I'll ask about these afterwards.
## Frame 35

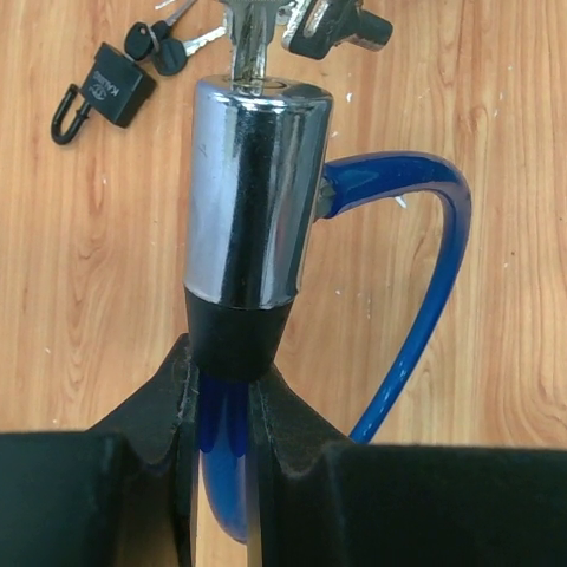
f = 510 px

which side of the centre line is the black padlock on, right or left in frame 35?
left
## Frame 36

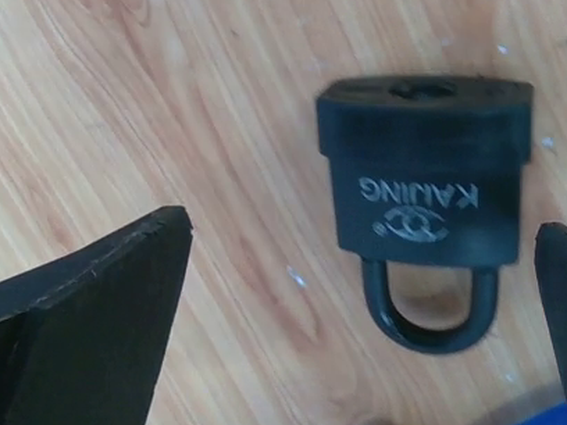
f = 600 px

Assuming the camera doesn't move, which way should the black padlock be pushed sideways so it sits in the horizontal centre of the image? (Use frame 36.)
left
